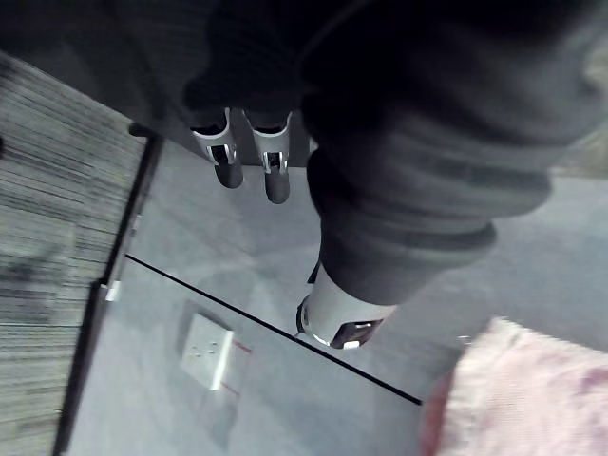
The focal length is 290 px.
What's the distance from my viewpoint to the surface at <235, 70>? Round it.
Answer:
about 8 centimeters
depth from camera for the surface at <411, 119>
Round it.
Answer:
about 5 centimeters
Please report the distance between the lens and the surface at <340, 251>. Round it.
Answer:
about 8 centimeters
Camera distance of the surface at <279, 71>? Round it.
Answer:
about 7 centimeters
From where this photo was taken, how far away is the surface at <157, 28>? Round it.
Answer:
about 7 centimeters
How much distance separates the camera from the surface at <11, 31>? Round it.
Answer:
about 8 centimeters
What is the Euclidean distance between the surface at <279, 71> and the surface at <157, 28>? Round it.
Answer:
about 3 centimeters
